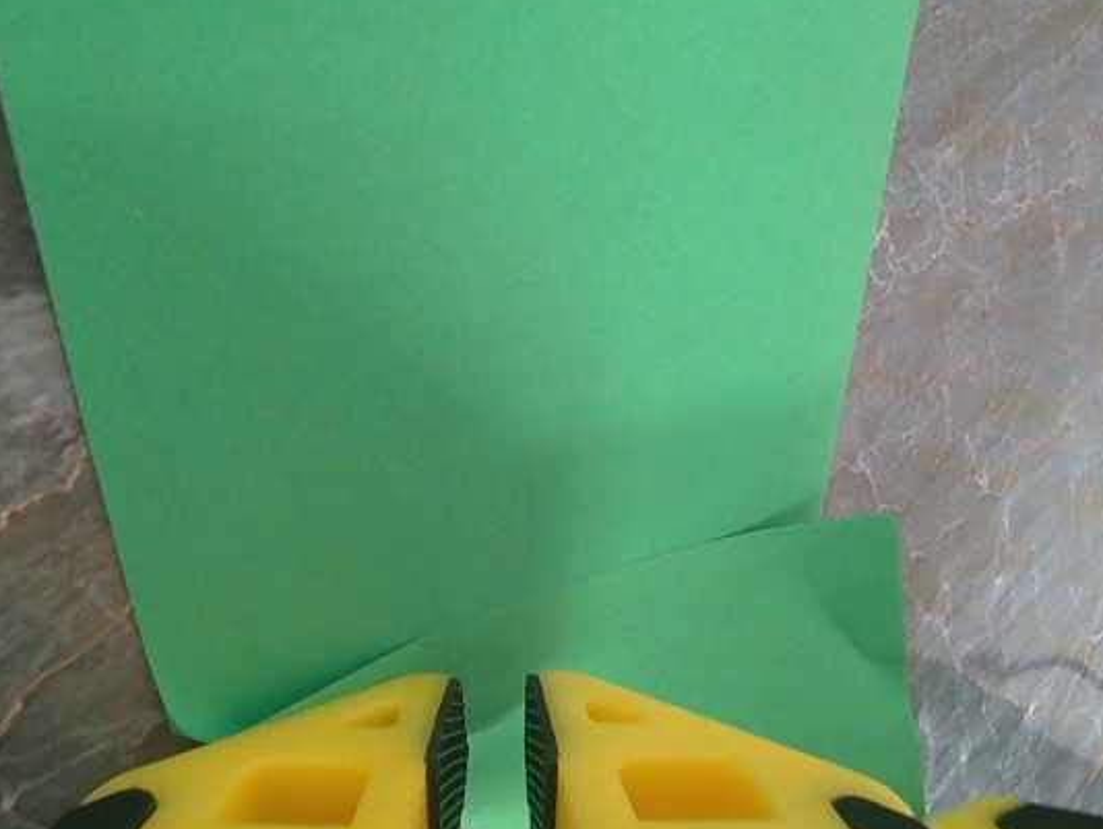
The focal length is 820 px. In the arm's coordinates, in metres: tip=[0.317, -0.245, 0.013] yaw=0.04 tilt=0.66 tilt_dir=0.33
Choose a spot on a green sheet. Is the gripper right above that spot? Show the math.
Green sheet: at (455, 228)
Where the gripper would land: (474, 695)
Error right in the picture ≈ -0.001 m
Error up in the picture ≈ 0.054 m
Picture right, in the arm's axes = (cos(yaw), sin(yaw)) = (cos(0.04), sin(0.04)) = (0.999, 0.040)
Picture up, in the arm's axes = (-sin(yaw), cos(yaw)) = (-0.040, 0.999)
Move = error right × picture right + error up × picture up = -0.001 × (0.999, 0.040) + 0.054 × (-0.040, 0.999) = (-0.003, 0.054) m
Target = tip + move = (0.317, -0.245) + (-0.003, 0.054) = (0.314, -0.191) m
Length of the move = √((-0.003)² + 0.054²) = 0.054 m
Lined up (within 0.02 m)? 0.054 ≥ 0.02, so no
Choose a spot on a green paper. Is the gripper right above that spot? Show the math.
Green paper: at (767, 631)
Where the gripper would land: (474, 695)
Error right in the picture ≈ 0.049 m
Error up in the picture ≈ -0.007 m (as if seen from straight overhead; perspective puts the point's pixel above the landing spot)
Picture right, in the arm's axes = (cos(yaw), sin(yaw)) = (cos(0.04), sin(0.04)) = (0.999, 0.040)
Picture up, in the arm's axes = (-sin(yaw), cos(yaw)) = (-0.040, 0.999)
Move = error right × picture right + error up × picture up = 0.049 × (0.999, 0.040) + (-0.007) × (-0.040, 0.999) = (0.049, -0.005) m
Target = tip + move = (0.317, -0.245) + (0.049, -0.005) = (0.366, -0.250) m
Length of the move = √(0.049² + (-0.005)²) = 0.049 m
Lined up (within 0.02 m)? 0.049 ≥ 0.02, so no
